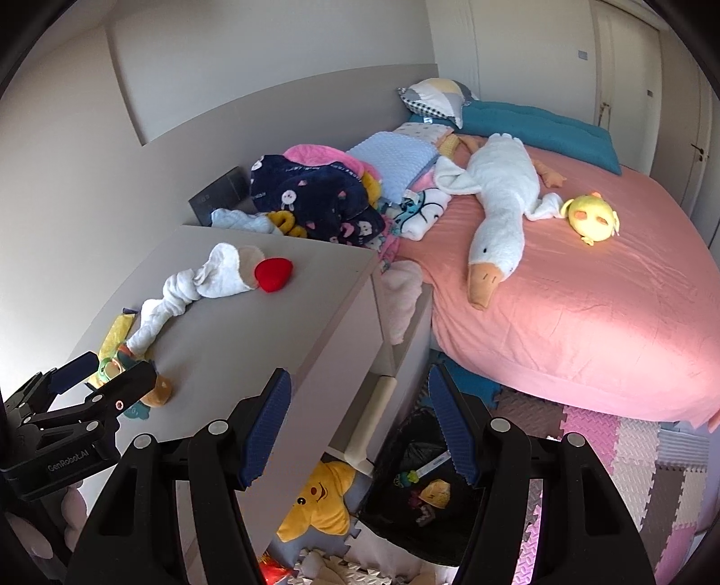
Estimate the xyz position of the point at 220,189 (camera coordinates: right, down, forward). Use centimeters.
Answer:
(-34.8, -28.2, 58.5)

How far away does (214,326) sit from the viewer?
288 mm

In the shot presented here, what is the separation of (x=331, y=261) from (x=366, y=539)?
0.842 m

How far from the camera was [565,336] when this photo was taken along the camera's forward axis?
0.573 meters

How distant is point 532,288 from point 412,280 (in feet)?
1.020

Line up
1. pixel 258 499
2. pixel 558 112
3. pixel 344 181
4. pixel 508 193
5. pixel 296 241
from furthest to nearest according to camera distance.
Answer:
pixel 558 112
pixel 508 193
pixel 344 181
pixel 296 241
pixel 258 499

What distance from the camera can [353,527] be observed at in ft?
2.151

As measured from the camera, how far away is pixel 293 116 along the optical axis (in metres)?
0.711

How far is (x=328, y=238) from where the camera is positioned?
1.783 feet

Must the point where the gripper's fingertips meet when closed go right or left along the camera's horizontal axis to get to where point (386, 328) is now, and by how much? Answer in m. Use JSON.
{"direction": "right", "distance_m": 0.041}

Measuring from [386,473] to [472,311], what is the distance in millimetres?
498

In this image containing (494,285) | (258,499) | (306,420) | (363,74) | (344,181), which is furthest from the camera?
(363,74)

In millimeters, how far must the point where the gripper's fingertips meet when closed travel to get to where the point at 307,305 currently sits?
170

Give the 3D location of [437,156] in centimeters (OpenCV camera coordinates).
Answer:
(29.7, -55.9, 92.3)

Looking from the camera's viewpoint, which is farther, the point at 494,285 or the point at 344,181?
the point at 494,285

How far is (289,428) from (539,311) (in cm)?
63.3

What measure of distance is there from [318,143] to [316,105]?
148 millimetres

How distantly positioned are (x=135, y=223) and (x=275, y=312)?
0.436 metres

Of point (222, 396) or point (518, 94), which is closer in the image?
point (222, 396)

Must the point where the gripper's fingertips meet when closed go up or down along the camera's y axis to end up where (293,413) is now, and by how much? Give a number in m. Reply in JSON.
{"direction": "down", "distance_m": 0.068}

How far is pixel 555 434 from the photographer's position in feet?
2.302

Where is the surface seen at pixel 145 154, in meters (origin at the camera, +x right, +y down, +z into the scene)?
(-0.445, -0.307, 0.379)

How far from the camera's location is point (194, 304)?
1.054 feet

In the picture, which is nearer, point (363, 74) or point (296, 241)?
point (296, 241)

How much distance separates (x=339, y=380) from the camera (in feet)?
1.055

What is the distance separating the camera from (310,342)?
254 millimetres

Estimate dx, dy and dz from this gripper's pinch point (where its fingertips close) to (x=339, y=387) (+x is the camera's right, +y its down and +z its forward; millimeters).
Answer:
(-27, 68, 198)
